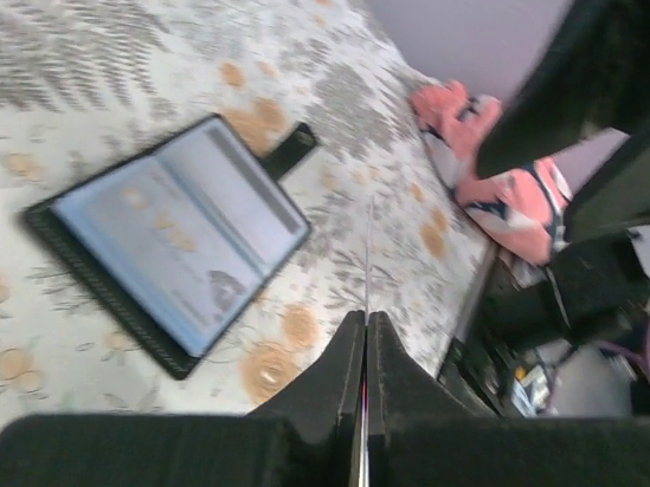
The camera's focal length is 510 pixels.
I'd like to know which is nearer the camera: the surface at <348, 58> or the surface at <360, 391>. the surface at <360, 391>
I'd like to know which is nearer the camera: the surface at <43, 232> or the surface at <216, 171>. the surface at <43, 232>
I'd like to know which is nearer the camera: the surface at <148, 134> or the surface at <571, 374>. the surface at <148, 134>
What distance separates the surface at <184, 121> from the camera? roughly 0.335 metres
